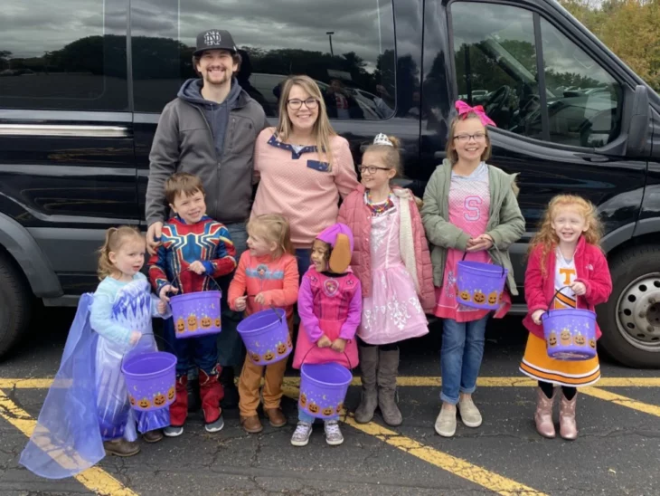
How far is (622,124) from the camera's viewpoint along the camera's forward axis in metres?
3.43

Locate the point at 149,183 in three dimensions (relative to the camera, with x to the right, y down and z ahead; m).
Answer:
(-0.89, -0.32, 2.98)

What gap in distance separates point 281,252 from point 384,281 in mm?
518

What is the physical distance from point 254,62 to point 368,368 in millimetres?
1750

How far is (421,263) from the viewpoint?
2949mm

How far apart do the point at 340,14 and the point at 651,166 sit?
1950mm

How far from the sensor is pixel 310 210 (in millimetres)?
2979

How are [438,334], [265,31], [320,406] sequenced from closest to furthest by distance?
[320,406], [265,31], [438,334]

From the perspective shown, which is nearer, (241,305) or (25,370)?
(241,305)

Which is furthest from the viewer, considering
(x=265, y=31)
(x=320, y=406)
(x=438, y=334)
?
(x=438, y=334)

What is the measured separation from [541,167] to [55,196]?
2.72m

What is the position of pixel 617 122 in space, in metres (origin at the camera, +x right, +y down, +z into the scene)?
(1.64, -0.72, 3.46)

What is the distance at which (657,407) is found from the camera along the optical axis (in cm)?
331

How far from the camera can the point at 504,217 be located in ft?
9.65

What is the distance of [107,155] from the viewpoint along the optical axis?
330 centimetres

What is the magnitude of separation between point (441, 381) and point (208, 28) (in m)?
2.33

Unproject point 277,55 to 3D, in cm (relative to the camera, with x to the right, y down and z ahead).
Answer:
(-29, -105, 329)

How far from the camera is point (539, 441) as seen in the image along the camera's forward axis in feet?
9.81

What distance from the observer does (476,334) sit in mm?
3021

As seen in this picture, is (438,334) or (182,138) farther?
(438,334)

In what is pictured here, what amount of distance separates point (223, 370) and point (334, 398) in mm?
885

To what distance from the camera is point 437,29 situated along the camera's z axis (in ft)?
10.8

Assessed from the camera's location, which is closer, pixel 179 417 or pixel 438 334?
pixel 179 417
